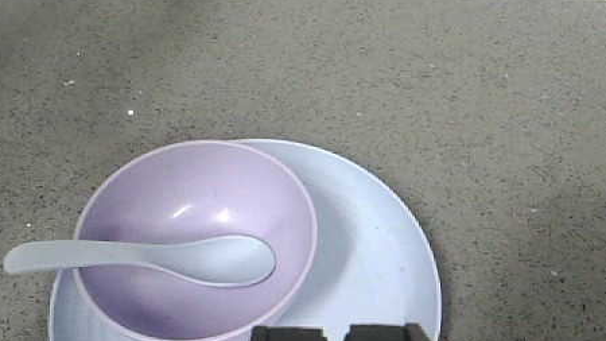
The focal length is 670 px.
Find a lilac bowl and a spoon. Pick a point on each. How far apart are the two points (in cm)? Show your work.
Lilac bowl: at (181, 192), depth ≈ 41.2 cm
Spoon: at (234, 259), depth ≈ 40.6 cm
Gap in the image plane ≈ 5.3 cm
Depth gap = 41.2 - 40.6 = 0.6 cm
Straight-line distance = sqrt(gap in the image plane^2 + depth gap^2) = sqrt(5.3^2 + 0.6^2) = 5.3 cm
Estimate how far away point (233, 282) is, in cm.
39.8
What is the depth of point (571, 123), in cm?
50.5
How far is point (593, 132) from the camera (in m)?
0.501
